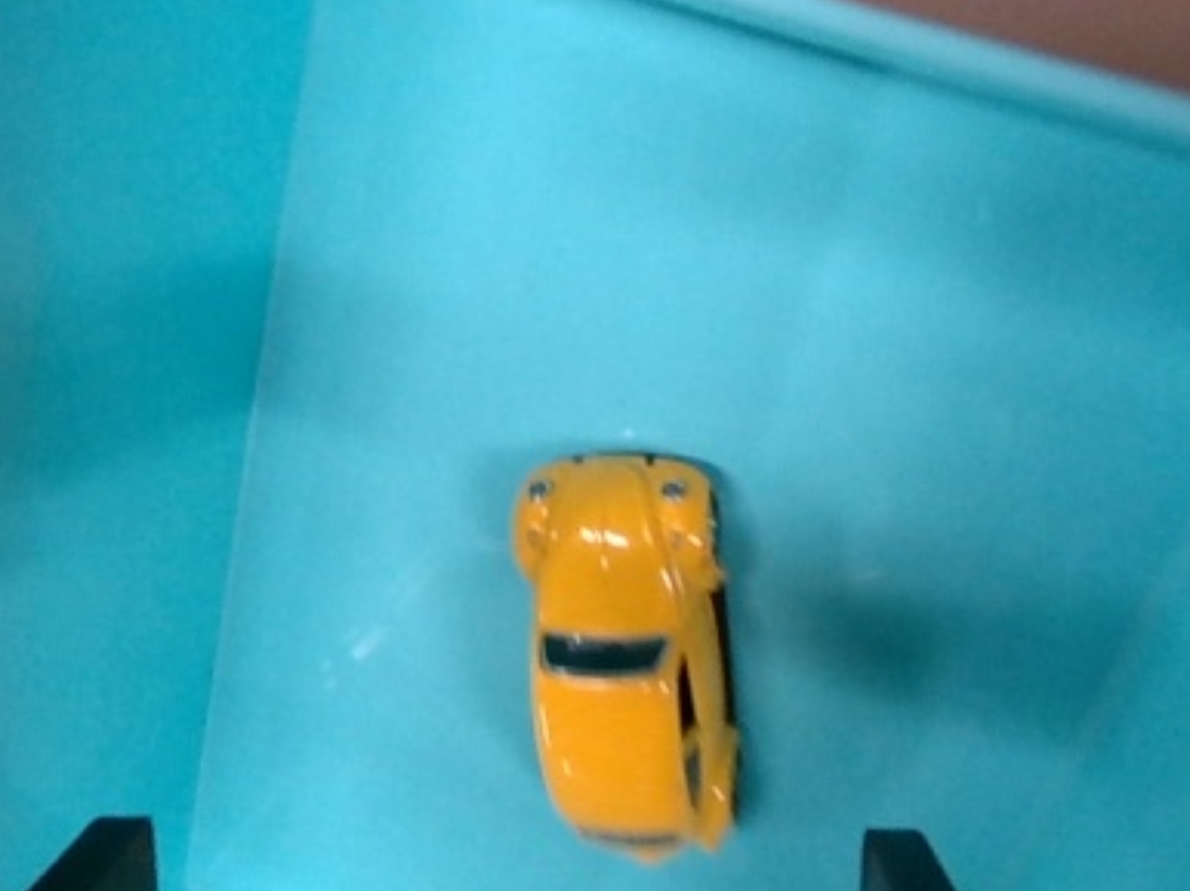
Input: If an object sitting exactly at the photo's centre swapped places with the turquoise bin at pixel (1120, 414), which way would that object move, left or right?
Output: Right.
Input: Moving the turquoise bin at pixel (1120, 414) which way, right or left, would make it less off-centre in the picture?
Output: Left.
